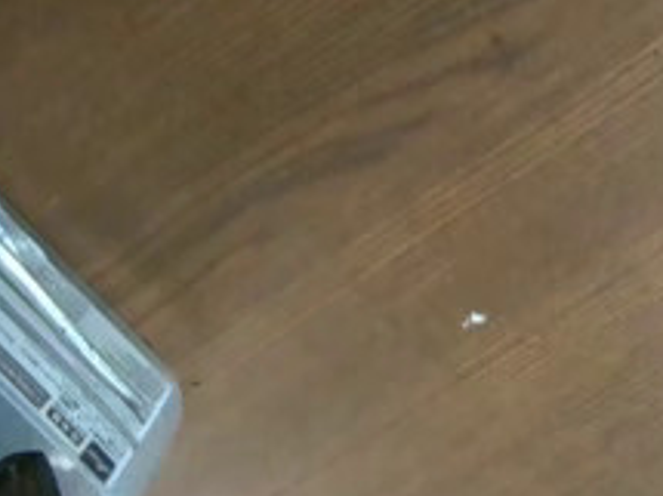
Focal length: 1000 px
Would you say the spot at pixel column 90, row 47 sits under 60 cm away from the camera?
Yes
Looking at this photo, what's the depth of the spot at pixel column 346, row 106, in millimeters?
The camera is 300 mm from the spot at pixel column 346, row 106.
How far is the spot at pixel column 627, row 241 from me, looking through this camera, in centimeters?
Maybe 29.9 cm.
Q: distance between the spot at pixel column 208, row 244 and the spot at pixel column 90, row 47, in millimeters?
68 mm or so.
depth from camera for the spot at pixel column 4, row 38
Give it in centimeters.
It's about 31.1 cm away.
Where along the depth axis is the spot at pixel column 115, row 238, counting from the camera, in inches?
12.9 in.
